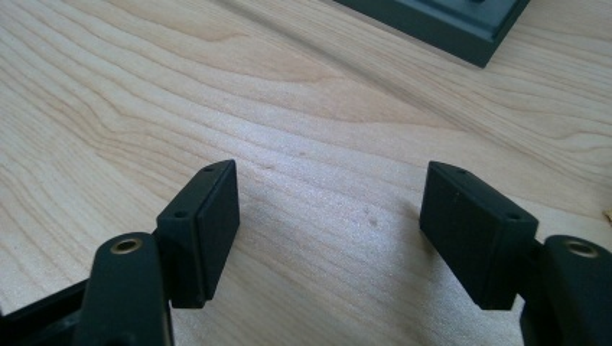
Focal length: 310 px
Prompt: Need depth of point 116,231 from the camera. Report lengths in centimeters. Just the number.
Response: 10.4

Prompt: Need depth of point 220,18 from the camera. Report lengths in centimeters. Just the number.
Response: 15.7

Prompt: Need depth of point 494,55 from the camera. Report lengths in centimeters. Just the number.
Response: 14.5

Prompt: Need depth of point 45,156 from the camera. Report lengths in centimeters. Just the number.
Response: 11.8

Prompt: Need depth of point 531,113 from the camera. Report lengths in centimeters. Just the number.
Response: 12.9

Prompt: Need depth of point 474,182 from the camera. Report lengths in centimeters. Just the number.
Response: 7.9

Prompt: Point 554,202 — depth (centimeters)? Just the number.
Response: 11.0

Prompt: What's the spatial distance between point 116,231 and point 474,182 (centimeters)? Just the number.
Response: 11.0

